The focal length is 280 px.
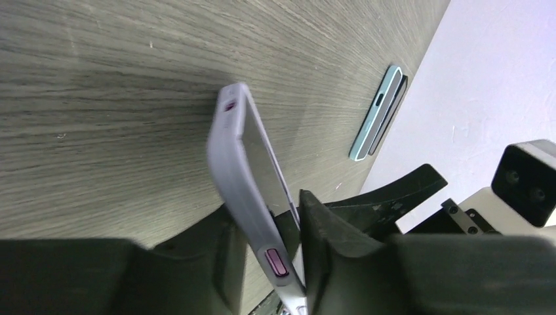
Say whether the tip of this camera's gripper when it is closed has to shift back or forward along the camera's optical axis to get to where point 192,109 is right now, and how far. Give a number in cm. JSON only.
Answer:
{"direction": "back", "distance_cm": 1.9}

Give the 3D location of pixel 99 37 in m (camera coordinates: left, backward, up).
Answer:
(0.055, -0.086, 0.037)

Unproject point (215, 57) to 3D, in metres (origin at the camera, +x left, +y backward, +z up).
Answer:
(0.029, -0.128, 0.046)

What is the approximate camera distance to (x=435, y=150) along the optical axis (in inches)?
26.81

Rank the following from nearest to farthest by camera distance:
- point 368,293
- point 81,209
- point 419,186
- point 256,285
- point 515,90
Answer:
point 368,293 → point 81,209 → point 419,186 → point 256,285 → point 515,90

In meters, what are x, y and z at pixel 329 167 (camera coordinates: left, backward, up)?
(-0.069, -0.380, -0.013)

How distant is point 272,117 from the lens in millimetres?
195

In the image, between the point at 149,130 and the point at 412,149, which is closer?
the point at 149,130

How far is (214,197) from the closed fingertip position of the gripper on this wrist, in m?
0.047

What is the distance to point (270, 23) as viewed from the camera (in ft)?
0.491

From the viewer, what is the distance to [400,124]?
70.9cm

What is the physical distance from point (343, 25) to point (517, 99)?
0.590m

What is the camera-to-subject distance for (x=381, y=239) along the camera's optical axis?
0.747 feet

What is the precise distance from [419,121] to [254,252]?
699 millimetres

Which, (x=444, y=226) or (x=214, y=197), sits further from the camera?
(x=444, y=226)

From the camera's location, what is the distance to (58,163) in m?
0.092

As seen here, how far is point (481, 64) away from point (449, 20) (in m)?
0.123

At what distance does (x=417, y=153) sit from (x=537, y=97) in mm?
253

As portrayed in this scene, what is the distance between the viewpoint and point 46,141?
0.086 metres

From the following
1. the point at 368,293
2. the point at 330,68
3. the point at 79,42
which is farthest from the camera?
the point at 330,68

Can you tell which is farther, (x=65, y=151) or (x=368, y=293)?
(x=65, y=151)

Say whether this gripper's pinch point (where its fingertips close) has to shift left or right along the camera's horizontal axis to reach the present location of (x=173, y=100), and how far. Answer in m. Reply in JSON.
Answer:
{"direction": "left", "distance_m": 0.041}

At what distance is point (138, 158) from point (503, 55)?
29.68 inches

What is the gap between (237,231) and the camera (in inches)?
3.65

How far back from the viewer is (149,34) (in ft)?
0.322

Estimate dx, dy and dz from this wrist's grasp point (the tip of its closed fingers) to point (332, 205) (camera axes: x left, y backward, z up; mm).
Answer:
(-43, -61, -16)

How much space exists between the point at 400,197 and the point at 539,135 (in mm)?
599
